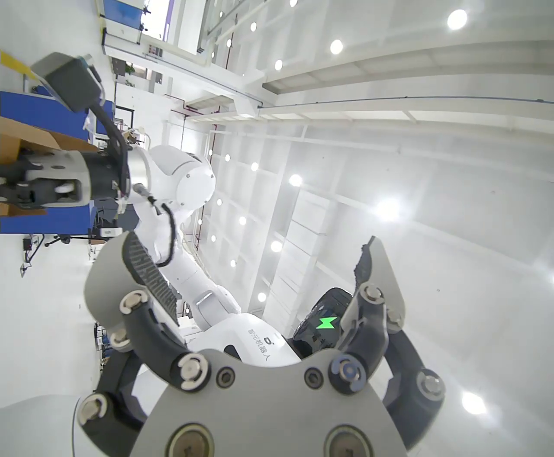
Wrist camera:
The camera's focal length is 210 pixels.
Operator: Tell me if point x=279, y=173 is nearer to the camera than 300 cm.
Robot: no
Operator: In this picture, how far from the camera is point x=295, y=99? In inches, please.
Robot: The camera is 227.7 in from point x=295, y=99.
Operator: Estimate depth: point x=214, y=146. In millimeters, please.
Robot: Roughly 9005 mm from the viewpoint.
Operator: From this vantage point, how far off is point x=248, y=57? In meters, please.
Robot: The depth is 6.069 m.
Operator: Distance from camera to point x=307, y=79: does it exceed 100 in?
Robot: yes
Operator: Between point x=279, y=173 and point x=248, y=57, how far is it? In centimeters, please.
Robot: They're about 364.3 cm apart.
